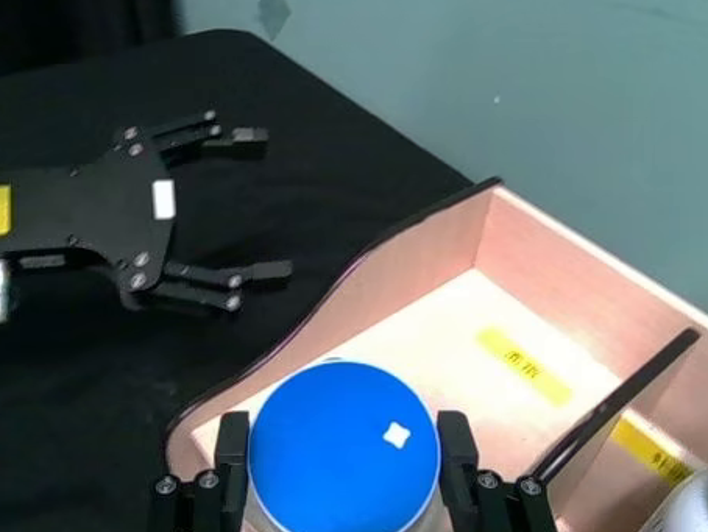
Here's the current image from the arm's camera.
closest to lens, point 359,67 or point 131,197:
point 131,197
farther from camera (point 95,150 vs point 346,504):
point 95,150
depth at point 292,214 (centimeters):
50.2
3D dist point 359,67 to point 432,36 (centimeters):
11.5
point 16,393 depth value (centimeters):
35.6
point 432,36 depth estimate (centimeters):
52.6
true distance point 131,197 to point 346,504 (centimeters):
18.5
Euclidean distance point 95,150 to point 292,214 (centimeters):
20.5
